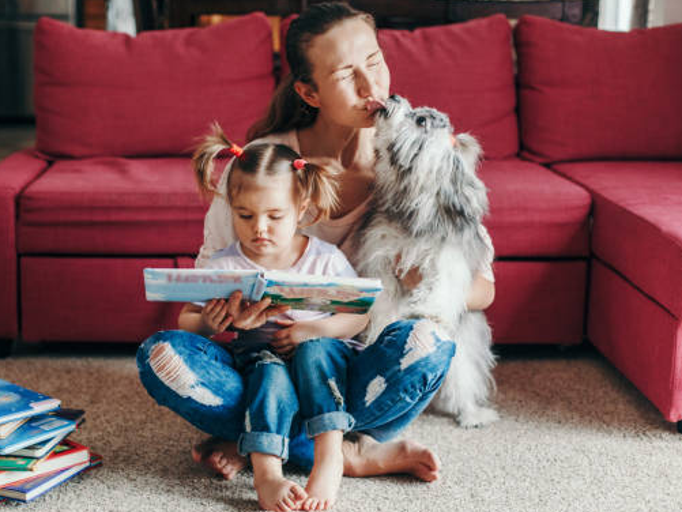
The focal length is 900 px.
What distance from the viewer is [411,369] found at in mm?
1559

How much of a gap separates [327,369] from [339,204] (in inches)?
16.5

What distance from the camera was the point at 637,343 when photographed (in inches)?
78.9

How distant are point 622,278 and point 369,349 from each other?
79 cm

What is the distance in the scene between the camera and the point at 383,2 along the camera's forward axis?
3.11 meters

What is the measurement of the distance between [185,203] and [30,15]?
5515mm

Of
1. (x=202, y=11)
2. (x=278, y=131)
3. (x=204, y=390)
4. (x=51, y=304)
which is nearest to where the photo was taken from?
(x=204, y=390)

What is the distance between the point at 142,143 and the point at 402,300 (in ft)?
3.92

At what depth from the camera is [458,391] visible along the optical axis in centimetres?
191

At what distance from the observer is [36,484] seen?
1.55 metres

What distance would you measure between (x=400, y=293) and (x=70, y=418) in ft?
2.21

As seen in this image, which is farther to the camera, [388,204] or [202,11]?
[202,11]

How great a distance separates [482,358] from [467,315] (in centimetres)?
11

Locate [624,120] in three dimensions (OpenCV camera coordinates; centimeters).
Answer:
(83, -40, 267)

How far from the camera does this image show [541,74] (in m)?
2.71

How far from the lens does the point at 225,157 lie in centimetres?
261

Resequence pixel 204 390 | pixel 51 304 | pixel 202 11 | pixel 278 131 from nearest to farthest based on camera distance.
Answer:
pixel 204 390, pixel 278 131, pixel 51 304, pixel 202 11

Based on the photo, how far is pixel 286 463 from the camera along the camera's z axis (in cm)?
173

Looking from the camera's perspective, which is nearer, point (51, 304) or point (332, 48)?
point (332, 48)

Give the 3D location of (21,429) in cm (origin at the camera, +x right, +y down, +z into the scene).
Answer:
(-57, 31, 159)

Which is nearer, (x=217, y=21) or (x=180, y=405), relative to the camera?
(x=180, y=405)

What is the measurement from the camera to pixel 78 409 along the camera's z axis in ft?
6.13

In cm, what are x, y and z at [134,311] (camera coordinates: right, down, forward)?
(-52, 14, 227)
